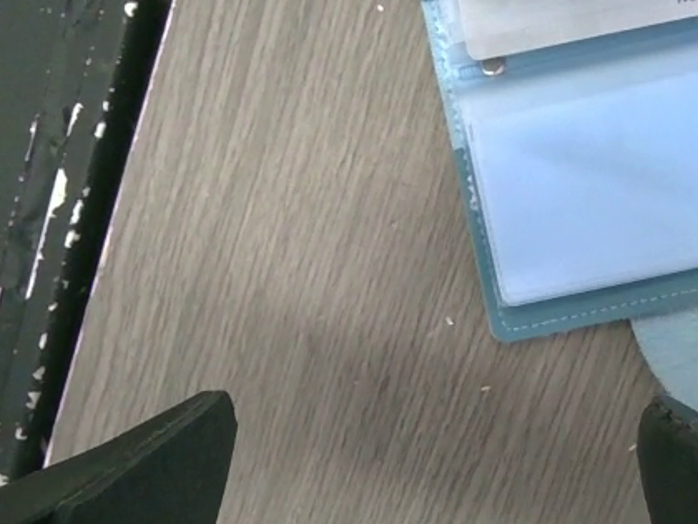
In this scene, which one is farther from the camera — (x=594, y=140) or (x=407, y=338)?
(x=407, y=338)

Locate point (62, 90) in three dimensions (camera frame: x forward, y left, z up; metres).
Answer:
(0.228, 0.083, 0.050)

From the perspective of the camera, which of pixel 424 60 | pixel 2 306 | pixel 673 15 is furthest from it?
pixel 2 306

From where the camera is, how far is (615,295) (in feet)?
0.656

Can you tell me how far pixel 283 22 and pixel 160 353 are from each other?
0.106 metres

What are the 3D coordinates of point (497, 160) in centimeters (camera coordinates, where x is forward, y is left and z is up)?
(20.0, -4.2, 2.8)

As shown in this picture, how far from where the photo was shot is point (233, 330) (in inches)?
8.88

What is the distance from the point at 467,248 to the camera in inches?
8.39

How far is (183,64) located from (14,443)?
0.130m

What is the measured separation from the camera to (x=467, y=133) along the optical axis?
7.91 inches

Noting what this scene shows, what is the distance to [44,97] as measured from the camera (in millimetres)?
229

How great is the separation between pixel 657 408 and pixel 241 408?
5.33 inches

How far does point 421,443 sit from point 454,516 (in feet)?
0.086

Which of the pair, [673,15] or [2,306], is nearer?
[673,15]

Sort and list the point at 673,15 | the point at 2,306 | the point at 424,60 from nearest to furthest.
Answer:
the point at 673,15, the point at 424,60, the point at 2,306

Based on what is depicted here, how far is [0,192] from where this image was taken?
9.17 inches

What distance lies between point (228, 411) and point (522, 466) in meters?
0.105

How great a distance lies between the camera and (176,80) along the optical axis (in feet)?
0.733

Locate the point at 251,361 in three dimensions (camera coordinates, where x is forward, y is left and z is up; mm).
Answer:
(225, 29, -31)

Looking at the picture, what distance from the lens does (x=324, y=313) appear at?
22.1 centimetres

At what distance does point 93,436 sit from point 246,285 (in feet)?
0.229

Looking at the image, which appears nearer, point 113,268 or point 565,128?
point 565,128

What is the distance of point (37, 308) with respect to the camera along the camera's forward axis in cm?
23.4
